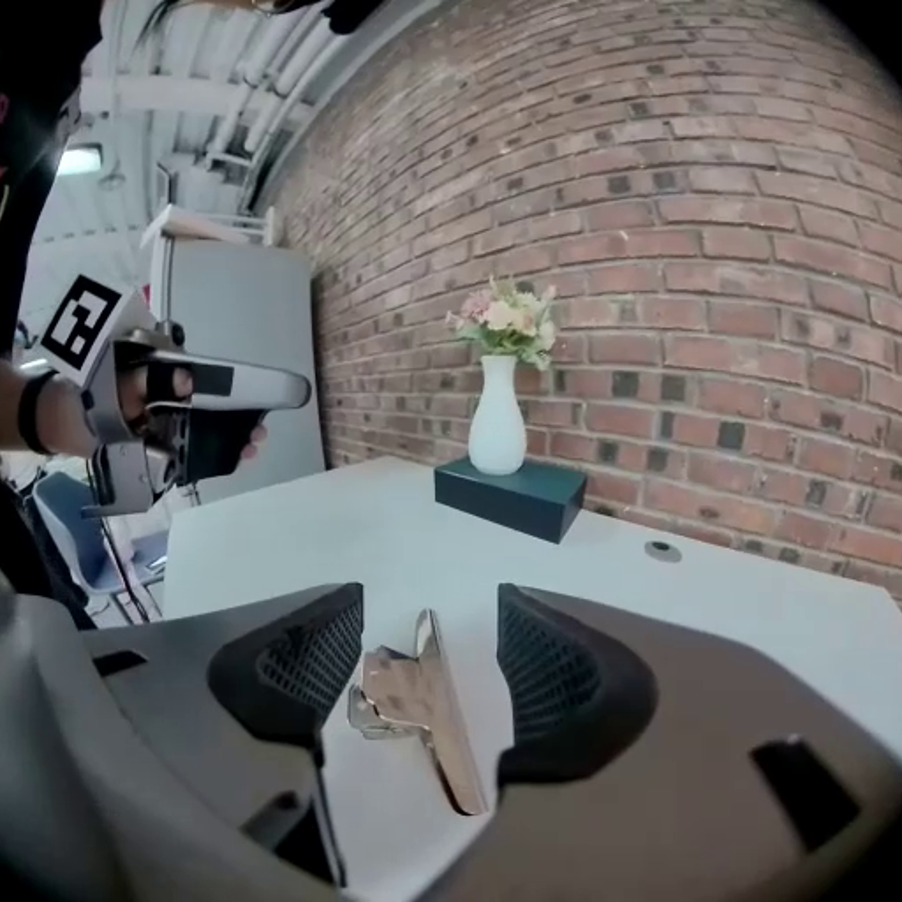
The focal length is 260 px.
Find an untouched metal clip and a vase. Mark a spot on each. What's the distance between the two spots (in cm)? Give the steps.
Untouched metal clip: pixel (406, 696), depth ≈ 15.1 cm
Vase: pixel (495, 446), depth ≈ 44.2 cm
Offset across the image ≈ 23.1 cm
Depth offset = 44.2 - 15.1 = 29.1 cm
Distance = √(offset across the image² + depth offset²) = √(23.1² + 29.1²) = 37.2 cm
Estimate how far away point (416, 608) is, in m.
0.269
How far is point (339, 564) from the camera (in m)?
0.345
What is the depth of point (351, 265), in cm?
80.5
